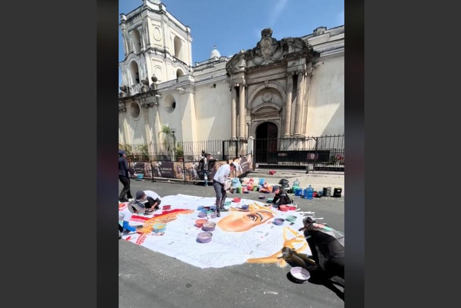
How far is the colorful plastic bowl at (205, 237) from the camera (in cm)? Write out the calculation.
Endpoints: (196, 237), (212, 237)
Actual span: about 32.7 cm
Apparent span = 212 - 196 = 16 px
Focal length: about 150 px
Distance = focal length * actual span / apparent span = 150 * 32.7 / 16 = 306.6 cm
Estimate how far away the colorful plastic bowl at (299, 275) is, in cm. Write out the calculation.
Endpoints: (289, 274), (310, 274)
Actual span: about 30.0 cm
Apparent span = 310 - 289 = 21 px
Distance = focal length * actual span / apparent span = 150 * 30.0 / 21 = 214.3 cm
